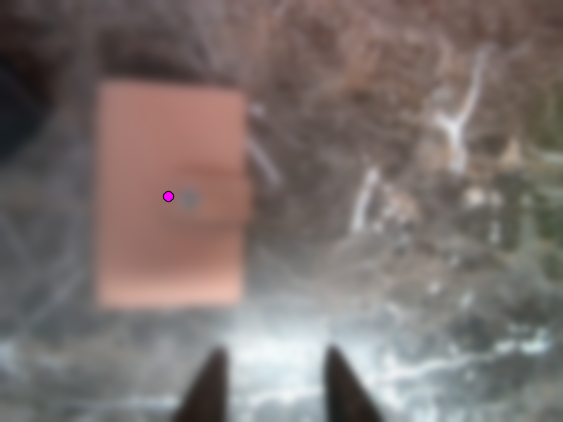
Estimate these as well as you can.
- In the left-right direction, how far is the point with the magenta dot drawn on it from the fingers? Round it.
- 5 cm left
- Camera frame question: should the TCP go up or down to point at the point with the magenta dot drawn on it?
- up
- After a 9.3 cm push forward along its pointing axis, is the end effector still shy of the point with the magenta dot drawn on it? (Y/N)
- N
